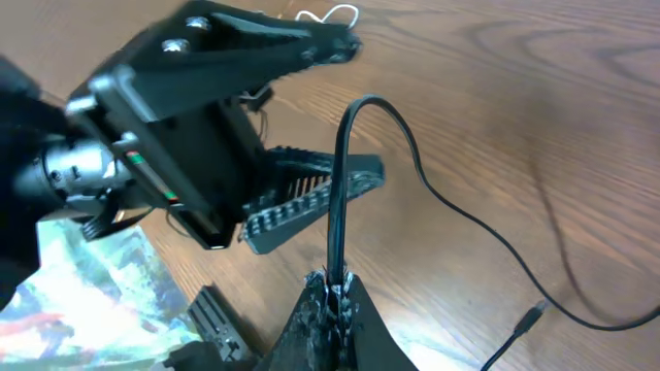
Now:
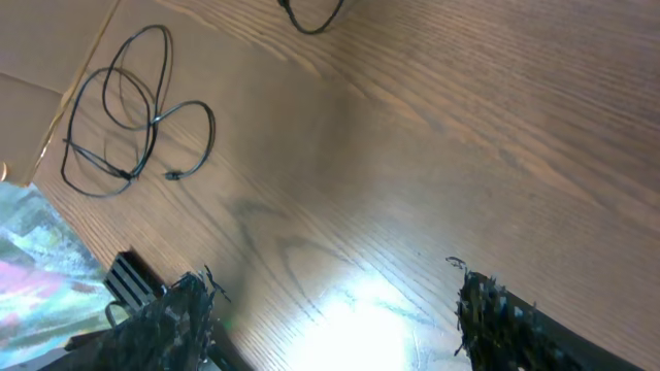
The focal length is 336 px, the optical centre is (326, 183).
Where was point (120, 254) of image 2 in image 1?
[204, 287]
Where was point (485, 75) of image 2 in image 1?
[525, 155]
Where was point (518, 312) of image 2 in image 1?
on the gripper
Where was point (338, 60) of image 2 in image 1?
[402, 139]
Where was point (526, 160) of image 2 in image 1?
[564, 225]
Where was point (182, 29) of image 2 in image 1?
[276, 112]
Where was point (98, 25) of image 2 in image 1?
hidden
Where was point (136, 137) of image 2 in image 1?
hidden
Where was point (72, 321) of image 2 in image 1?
[134, 358]
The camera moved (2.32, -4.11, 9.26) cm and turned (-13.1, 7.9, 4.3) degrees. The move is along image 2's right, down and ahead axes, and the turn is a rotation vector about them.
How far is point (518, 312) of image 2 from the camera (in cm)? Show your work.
In image 1: it moves with the camera, so can't triangulate
Estimated depth ≈ 7.1 cm
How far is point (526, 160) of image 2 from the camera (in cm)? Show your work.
In image 1: (564, 225)
Lens distortion: small
Corrected for the turn = (564, 225) rotated by (13.1, -7.9, -4.3) degrees = (500, 133)
Parallax in y = 133 - 160 = -27 px
Pixels from centre = 133 - 183 = -50 px
Depth = (focal length × move down - pixels from centre × move ahead) / parallax = (336 × (-4.11) - (-50) × 9.26) / (-27) = (-1380.96 - (-463)) / (-27) = -917.96 / (-27) = 34.0 cm
